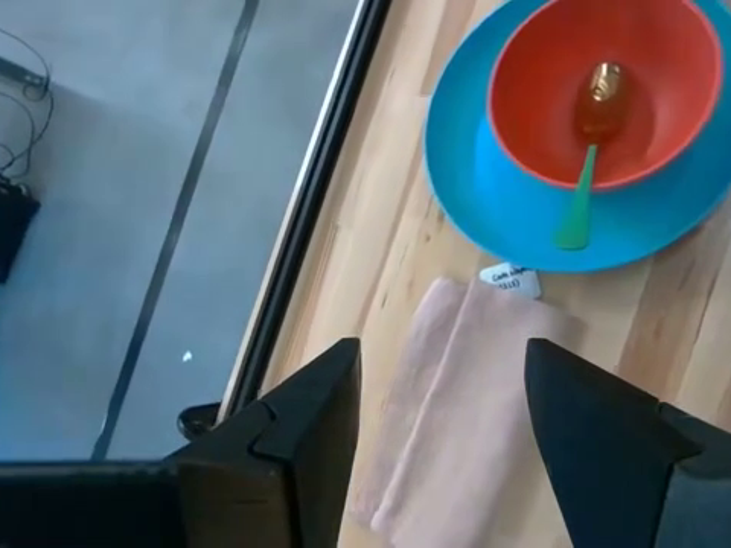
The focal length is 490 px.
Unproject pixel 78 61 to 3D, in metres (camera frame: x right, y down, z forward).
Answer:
(-1.427, -1.062, 2.583)

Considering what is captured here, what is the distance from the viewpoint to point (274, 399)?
2.99 inches

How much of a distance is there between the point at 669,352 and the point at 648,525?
1.125ft

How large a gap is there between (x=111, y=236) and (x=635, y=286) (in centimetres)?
230.8

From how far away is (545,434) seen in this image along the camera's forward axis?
9.1 cm

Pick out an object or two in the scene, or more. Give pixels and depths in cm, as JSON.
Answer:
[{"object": "gold spoon", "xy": [605, 86], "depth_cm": 36.8}, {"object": "beige napkin", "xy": [450, 399], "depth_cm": 41.7}]

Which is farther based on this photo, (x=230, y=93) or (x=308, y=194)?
(x=230, y=93)

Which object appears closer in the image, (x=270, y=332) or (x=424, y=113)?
(x=424, y=113)

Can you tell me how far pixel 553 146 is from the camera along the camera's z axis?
387mm

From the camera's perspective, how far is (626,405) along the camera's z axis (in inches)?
2.76

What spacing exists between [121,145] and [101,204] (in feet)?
0.927

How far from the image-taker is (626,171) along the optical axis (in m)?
0.354

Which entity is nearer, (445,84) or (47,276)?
(445,84)

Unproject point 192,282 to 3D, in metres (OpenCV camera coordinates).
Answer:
(-0.653, 0.032, 1.942)

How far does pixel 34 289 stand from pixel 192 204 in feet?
3.672

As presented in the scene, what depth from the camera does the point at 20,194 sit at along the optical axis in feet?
8.388

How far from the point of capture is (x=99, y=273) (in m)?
2.264

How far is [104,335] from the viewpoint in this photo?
2189 mm
